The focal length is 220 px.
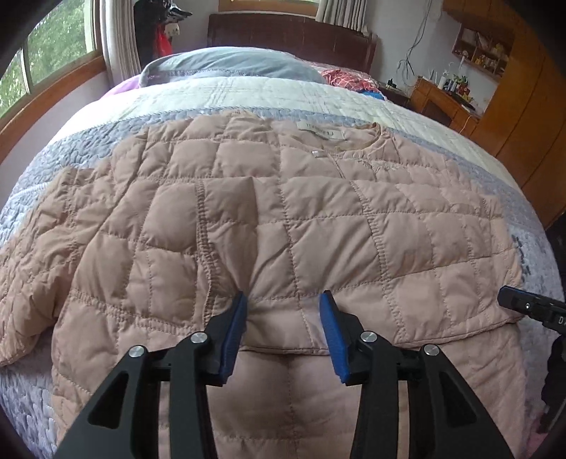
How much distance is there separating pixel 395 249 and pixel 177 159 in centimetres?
19.5

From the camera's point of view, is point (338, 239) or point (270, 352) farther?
point (338, 239)

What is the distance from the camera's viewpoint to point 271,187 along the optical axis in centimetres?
16.7

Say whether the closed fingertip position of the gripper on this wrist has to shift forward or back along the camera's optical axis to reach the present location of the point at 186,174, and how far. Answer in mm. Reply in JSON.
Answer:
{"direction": "forward", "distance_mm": 31}

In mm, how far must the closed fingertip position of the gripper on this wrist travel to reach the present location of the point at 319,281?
25

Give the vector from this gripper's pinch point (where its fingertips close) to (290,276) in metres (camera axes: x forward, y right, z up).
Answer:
(0.002, 0.005, 0.012)

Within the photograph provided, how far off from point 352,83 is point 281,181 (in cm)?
136.6

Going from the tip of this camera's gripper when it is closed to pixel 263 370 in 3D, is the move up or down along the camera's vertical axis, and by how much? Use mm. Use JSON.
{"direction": "down", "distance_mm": 35}

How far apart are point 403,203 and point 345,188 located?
5.4 cm

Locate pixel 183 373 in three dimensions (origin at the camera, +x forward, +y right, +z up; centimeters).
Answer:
(5.5, -3.3, -4.4)

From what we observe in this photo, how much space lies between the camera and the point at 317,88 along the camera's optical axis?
372 mm

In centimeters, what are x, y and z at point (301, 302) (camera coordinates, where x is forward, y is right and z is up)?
(12.4, 1.1, -3.7)

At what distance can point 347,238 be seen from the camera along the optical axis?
14.8 centimetres

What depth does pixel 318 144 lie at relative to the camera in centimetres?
21.4

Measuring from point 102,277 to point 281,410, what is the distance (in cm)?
13.5

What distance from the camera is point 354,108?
0.33 metres

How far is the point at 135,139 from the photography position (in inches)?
6.94

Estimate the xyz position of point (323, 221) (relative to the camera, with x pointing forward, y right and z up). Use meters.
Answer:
(0.156, 0.030, 0.014)

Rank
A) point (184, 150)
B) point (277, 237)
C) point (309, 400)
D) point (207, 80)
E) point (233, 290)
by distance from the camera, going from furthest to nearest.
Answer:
1. point (207, 80)
2. point (184, 150)
3. point (277, 237)
4. point (233, 290)
5. point (309, 400)

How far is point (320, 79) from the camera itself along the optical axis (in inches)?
23.86

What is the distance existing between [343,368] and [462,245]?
0.17 meters

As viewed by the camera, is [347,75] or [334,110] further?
[347,75]

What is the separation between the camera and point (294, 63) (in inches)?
22.56

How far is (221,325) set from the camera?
0.282ft

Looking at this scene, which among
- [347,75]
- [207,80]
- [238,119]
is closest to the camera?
[238,119]

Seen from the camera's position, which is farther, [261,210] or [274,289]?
[261,210]

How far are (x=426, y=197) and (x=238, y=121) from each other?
209 mm
